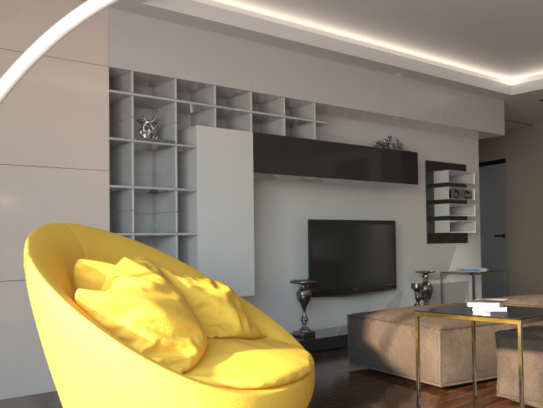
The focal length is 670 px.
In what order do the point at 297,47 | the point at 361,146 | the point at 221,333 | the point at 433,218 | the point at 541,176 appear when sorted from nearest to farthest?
the point at 221,333, the point at 297,47, the point at 361,146, the point at 433,218, the point at 541,176

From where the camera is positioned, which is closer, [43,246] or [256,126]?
[43,246]

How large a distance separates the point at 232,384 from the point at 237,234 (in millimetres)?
2770

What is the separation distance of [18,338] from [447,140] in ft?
15.9

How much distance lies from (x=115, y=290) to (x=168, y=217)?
2413 mm

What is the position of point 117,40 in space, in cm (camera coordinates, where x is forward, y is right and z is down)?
(481, -102, -110)

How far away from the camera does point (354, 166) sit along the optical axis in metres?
6.00

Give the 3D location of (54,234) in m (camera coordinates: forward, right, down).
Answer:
(3.05, -0.91, 0.13)

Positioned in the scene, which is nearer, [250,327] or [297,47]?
[250,327]

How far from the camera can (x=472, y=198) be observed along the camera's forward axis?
286 inches

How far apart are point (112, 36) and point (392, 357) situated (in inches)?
112

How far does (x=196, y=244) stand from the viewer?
5080 mm

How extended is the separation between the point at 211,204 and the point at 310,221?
3.78 ft

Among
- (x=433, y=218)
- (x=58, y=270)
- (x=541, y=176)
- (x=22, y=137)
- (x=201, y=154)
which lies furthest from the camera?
(x=541, y=176)

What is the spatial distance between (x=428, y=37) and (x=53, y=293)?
14.2 ft

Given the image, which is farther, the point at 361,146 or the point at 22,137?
the point at 361,146

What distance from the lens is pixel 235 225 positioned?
526 centimetres

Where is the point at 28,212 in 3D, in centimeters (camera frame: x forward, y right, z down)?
(442, -146, 6)

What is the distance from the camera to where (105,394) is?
2.37 metres

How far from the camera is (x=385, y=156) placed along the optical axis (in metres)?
6.24

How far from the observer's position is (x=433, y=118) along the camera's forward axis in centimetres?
667

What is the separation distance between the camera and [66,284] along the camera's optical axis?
2.90m

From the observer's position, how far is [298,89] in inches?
224
